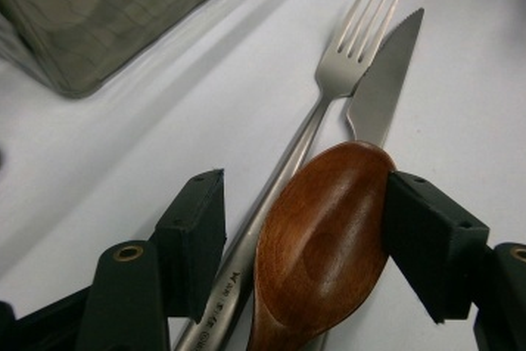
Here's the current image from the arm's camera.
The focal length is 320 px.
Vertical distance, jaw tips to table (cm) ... 1.8
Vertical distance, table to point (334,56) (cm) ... 0.0
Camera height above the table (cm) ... 12.0
